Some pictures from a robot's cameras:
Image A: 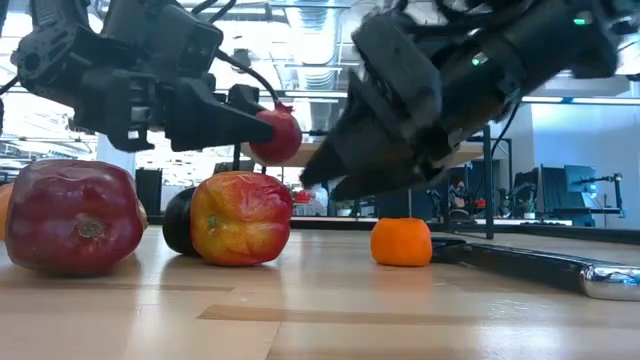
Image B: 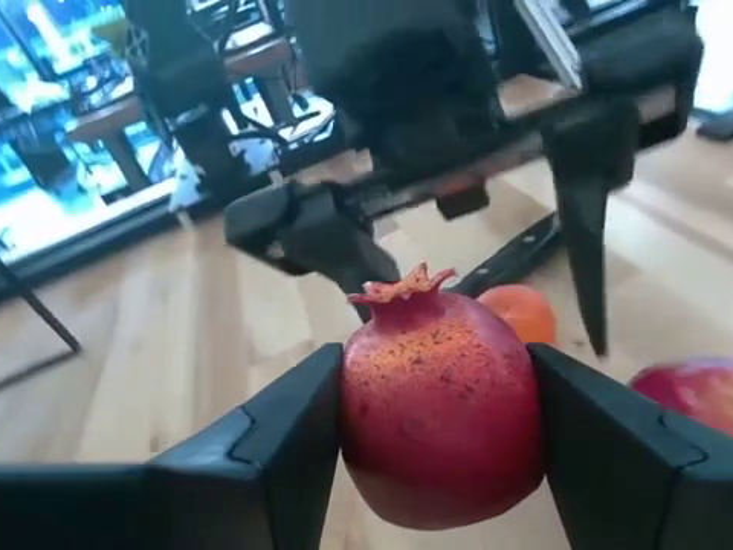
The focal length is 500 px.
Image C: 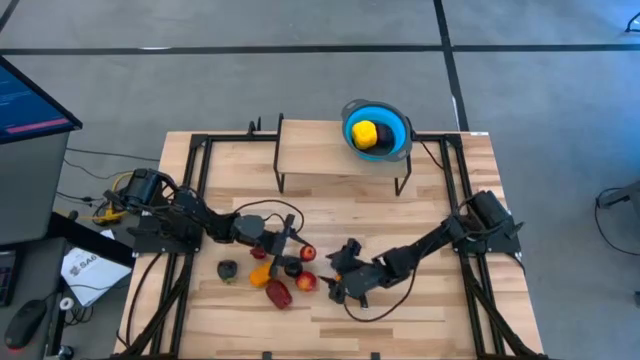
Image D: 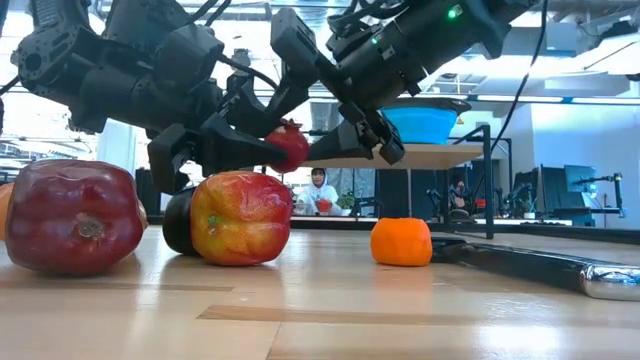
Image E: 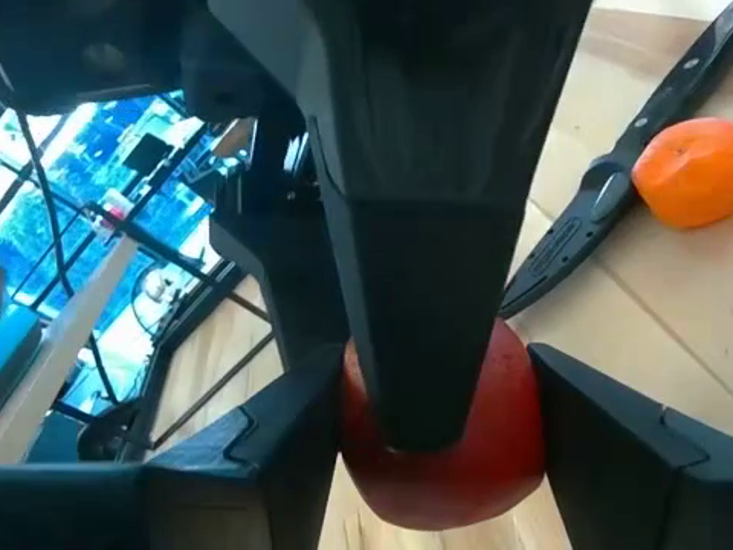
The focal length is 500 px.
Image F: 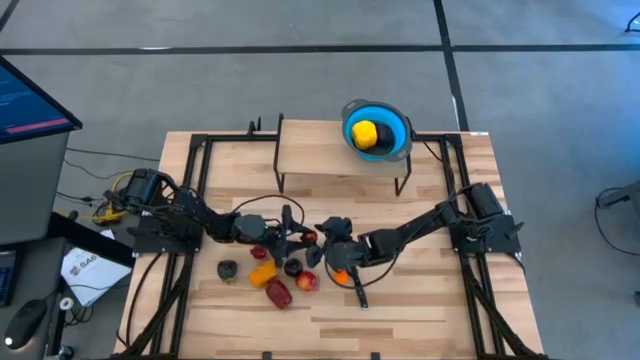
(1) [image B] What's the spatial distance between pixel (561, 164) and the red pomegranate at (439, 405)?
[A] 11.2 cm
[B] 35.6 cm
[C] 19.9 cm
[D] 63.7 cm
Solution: [A]
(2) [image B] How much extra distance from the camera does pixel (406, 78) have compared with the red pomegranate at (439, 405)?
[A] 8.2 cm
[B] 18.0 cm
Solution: [A]
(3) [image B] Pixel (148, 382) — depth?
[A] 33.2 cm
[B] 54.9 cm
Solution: [A]
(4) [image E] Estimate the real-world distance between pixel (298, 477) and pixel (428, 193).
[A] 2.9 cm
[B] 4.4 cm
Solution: [B]
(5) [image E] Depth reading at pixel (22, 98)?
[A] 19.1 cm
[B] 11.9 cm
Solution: [B]
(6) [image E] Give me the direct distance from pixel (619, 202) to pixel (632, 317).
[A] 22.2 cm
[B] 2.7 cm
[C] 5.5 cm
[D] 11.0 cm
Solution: [C]
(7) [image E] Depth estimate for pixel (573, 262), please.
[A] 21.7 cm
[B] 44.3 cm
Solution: [A]
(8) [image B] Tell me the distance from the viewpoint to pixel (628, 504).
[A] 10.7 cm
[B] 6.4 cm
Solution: [B]
